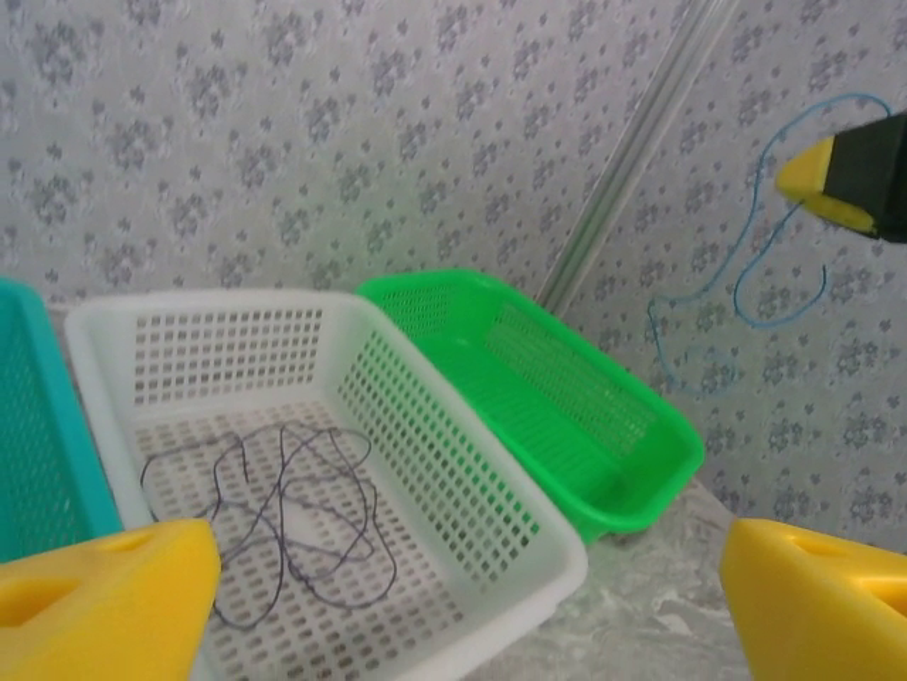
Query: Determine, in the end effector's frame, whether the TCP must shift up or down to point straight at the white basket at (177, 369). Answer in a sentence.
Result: In gripper coordinates, pointing straight at the white basket at (177, 369) requires the gripper to move down.
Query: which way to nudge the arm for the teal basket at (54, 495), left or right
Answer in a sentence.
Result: To line up with the teal basket at (54, 495), the gripper must shift left.
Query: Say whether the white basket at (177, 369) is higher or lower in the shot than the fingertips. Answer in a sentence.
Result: In the shot, the white basket at (177, 369) appears higher than the fingertips.
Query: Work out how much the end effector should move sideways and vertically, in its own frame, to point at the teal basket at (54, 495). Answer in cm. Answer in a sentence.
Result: The in-plane displacement from the gripper axis to the teal basket at (54, 495) amounts to 23.0 centimeters to the left and 13.9 centimeters down.
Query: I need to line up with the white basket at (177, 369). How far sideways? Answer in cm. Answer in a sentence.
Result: Measured left/right from the fingertips, the white basket at (177, 369) sits 24.3 centimeters to the left.
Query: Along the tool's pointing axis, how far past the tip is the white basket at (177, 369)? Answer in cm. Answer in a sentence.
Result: The white basket at (177, 369) lies ahead of the gripper tips, along the gripper axis, by 33.8 centimeters.
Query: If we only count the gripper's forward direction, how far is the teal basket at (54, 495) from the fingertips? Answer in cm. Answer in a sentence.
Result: The along-axis distance from the fingertips to the teal basket at (54, 495) works out to 16.9 centimeters.
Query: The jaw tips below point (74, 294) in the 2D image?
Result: Yes.
